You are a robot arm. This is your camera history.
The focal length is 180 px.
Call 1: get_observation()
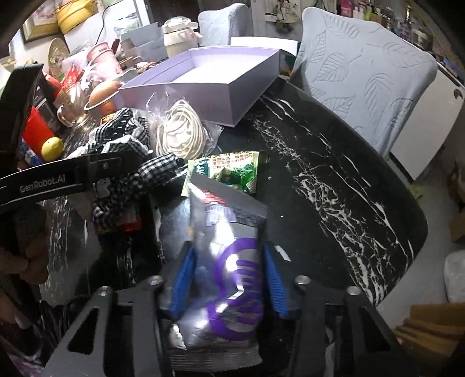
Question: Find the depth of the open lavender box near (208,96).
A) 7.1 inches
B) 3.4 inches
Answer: A

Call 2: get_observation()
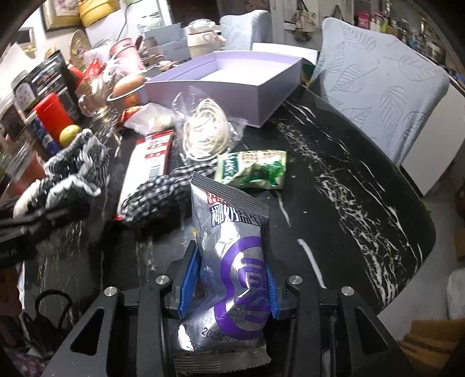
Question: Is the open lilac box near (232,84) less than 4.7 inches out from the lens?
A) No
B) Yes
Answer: A

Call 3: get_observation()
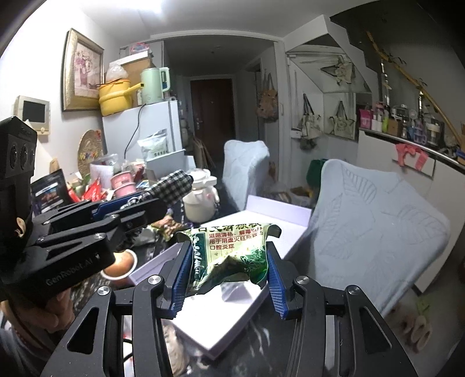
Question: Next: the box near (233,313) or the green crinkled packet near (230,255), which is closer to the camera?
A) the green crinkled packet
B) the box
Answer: A

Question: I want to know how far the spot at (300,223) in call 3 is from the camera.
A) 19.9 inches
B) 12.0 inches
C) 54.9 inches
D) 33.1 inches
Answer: A

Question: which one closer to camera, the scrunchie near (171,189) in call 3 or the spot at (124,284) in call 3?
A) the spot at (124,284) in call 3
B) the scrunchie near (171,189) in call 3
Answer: B

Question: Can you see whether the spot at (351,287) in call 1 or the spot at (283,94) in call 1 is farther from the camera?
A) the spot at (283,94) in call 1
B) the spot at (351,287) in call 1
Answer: A

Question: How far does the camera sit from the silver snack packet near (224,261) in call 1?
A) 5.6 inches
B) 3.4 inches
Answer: B

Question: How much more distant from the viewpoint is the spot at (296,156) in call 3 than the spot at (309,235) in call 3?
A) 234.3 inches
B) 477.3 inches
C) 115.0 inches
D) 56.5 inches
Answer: D

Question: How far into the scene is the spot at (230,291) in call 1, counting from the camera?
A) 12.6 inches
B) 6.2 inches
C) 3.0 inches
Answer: C

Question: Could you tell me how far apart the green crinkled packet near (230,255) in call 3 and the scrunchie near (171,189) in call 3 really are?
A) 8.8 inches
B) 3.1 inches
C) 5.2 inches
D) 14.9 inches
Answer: B

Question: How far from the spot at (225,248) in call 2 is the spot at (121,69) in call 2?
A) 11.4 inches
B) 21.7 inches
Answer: B

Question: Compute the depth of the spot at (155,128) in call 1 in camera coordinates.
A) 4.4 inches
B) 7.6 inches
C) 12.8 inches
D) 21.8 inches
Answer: B

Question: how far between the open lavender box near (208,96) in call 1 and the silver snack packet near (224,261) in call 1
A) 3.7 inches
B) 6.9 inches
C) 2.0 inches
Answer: B

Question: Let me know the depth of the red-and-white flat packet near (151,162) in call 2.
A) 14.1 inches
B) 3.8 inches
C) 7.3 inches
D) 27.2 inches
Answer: C

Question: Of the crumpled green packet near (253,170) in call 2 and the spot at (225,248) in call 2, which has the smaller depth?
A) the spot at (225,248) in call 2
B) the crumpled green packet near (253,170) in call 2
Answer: A

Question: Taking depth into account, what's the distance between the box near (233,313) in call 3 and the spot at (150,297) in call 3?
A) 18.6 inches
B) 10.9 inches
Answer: B

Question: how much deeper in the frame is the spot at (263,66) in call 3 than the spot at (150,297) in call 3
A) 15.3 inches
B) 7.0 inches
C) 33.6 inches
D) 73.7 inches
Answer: D

